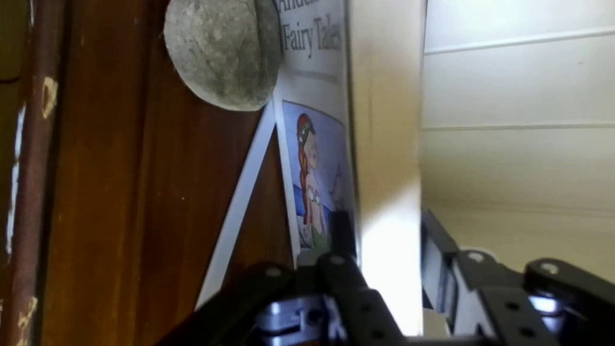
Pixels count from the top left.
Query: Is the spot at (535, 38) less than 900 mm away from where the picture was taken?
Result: yes
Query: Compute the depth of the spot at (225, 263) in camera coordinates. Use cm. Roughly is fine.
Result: Around 22 cm.
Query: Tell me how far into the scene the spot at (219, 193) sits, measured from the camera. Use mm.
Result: Depth: 213 mm.
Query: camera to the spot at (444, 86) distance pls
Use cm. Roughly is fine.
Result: Looks like 46 cm.
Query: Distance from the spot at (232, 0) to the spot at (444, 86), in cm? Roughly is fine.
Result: Just about 33 cm.
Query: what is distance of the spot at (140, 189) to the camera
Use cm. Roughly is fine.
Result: It's about 18 cm away.
